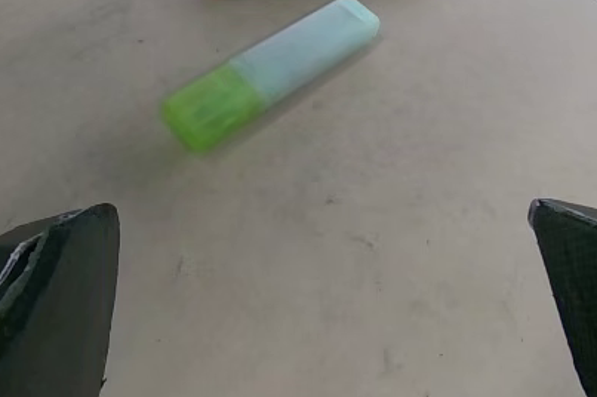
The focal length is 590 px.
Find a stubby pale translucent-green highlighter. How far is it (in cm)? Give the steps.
Pixel: (230, 95)
Opposite edges: (255, 44), (287, 94)
Span in the image = √((287 - 255)² + (94 - 44)²) = 59 px
Actual span ≈ 2.5 cm
Depth = focal length · actual span / span in the image = 590 · 2.5 / 59 = 25.0 cm
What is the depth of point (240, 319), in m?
0.193
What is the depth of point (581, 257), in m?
0.086
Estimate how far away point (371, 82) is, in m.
0.245
